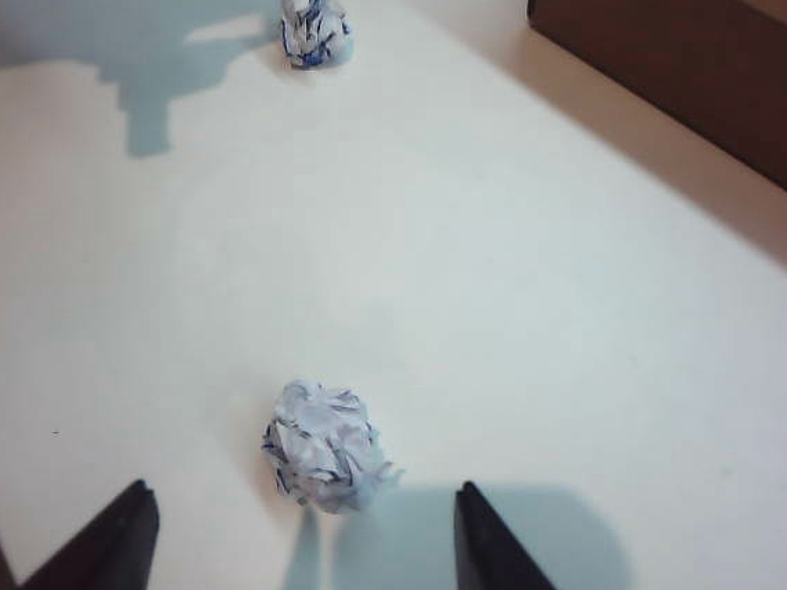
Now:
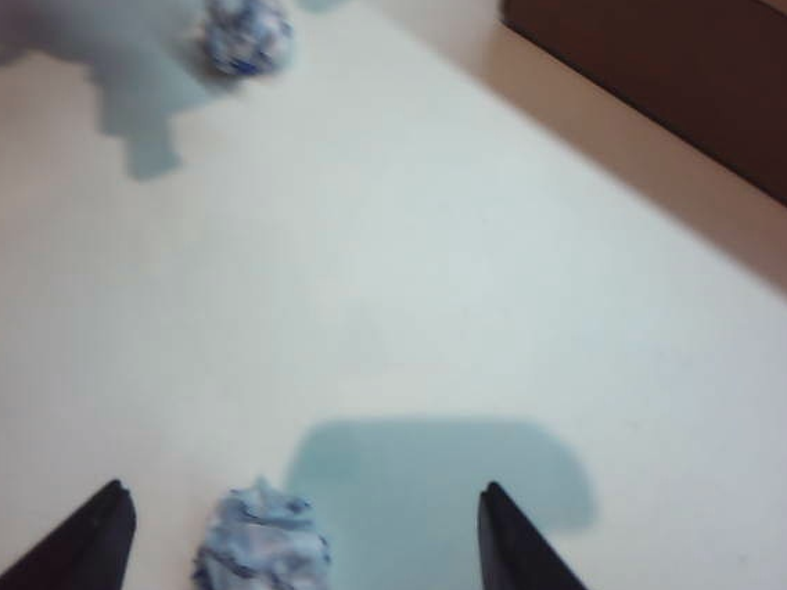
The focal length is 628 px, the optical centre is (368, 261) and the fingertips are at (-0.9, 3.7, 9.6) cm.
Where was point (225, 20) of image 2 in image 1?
[295, 18]
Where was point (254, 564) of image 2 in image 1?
[312, 431]
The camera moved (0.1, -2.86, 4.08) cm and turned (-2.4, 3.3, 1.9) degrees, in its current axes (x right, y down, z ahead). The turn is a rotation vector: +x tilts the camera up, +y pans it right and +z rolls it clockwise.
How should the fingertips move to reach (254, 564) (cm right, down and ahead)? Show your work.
In image 1: (312, 431)
Lens distortion: small
Corrected for the turn = (312, 431) rotated by (2.4, -3.3, -1.9) degrees = (281, 406)
Shift in y = 406 - 564 = -158 px
Pixels from centre = 406 - 261 = 145 px
Depth = (focal length * move down - pixels from centre * move ahead) / shift = (628 * (-2.86) - 145 * 4.08) / (-158) = (-1796.08 - 591.6) / (-158) = -2387.68 / (-158) = 15.1 cm
Right of the camera = (x - centre x) * depth / focal length = (254 - 368) * 15.1 / 628 = -2.7 cm
Down from the camera = (y - centre y) * depth / focal length = (564 - 261) * 15.1 / 628 = 7.3 cm
Offset = (right, down, depth) - fingertips = (-2.7, 7.3, 15.1) - (-0.9, 3.7, 9.6) = (-1.8, 3.6, 5.5) cm
Between the fingers? no
